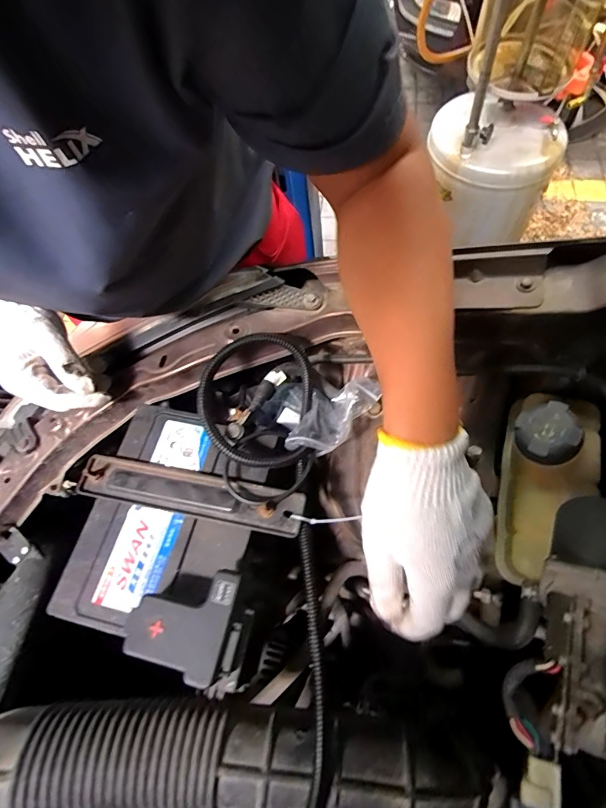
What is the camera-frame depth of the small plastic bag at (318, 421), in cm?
44.9
